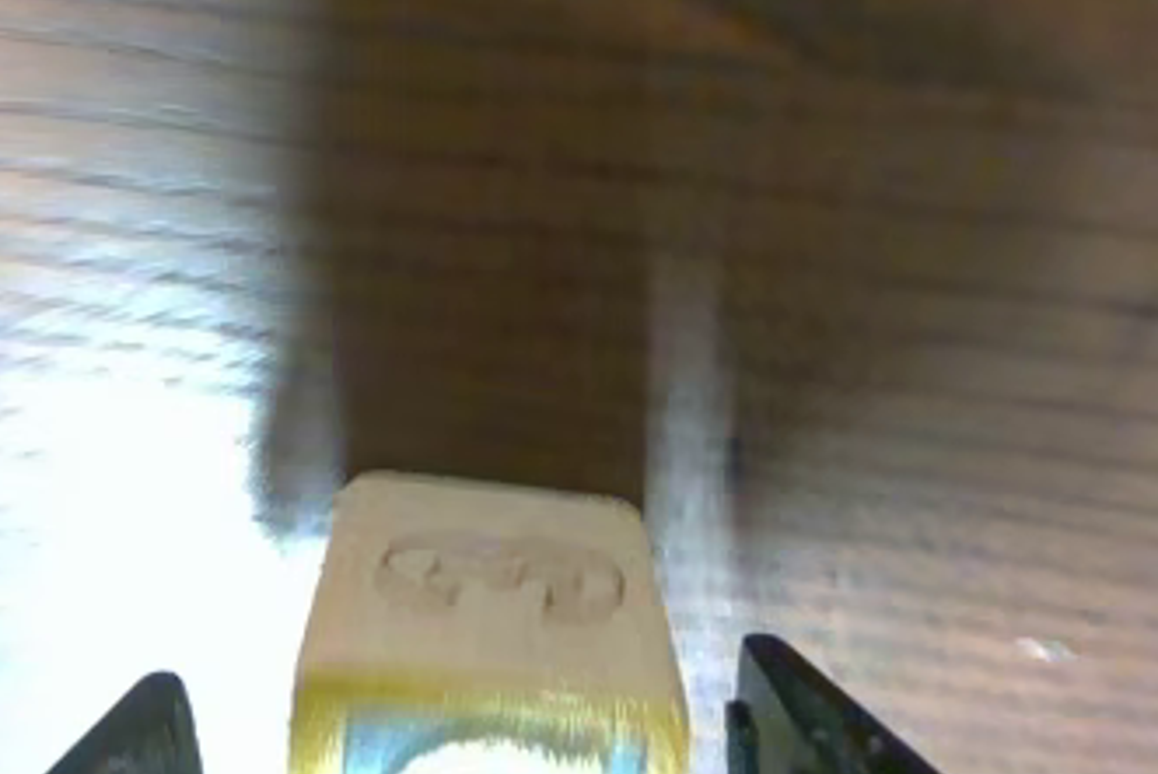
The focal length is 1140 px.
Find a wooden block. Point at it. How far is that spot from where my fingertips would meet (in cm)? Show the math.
Where the fingertips would meet: pixel (430, 751), depth ≈ 9.5 cm
Wooden block: pixel (488, 723), depth ≈ 8.4 cm
Ahead = object depth − fingertip depth = 8.4 − 9.5 = -1.1 cm
Right of the fingertips ≈ 0.4 cm
Down from the fingertips ≈ -0.6 cm
Total distance = √(ahead² + right² + down²) = √((-1.1)² + 0.4² + (-0.6)²) = 1.3 cm
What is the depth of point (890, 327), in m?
0.10
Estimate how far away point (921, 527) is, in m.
0.11
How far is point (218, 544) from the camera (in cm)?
11.4
